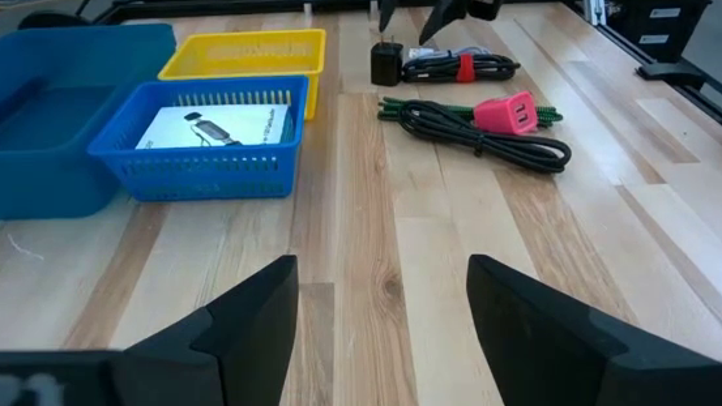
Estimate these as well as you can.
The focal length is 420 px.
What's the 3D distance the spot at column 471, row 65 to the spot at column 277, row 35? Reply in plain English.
The direct distance between the spot at column 471, row 65 and the spot at column 277, row 35 works out to 22.0 cm.
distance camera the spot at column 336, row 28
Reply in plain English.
Along the camera's viewing axis, the spot at column 336, row 28 is 63.2 cm out.
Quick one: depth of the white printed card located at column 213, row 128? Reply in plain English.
Looking through the camera, the white printed card located at column 213, row 128 is about 34.9 cm away.
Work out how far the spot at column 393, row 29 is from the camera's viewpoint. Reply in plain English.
The spot at column 393, row 29 sits 62.4 cm from the camera.
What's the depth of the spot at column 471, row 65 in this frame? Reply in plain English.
The spot at column 471, row 65 has a depth from the camera of 47.9 cm.
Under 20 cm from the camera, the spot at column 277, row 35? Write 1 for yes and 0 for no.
0
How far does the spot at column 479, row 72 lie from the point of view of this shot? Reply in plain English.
Relative to the camera, the spot at column 479, row 72 sits at a depth of 48.5 cm.
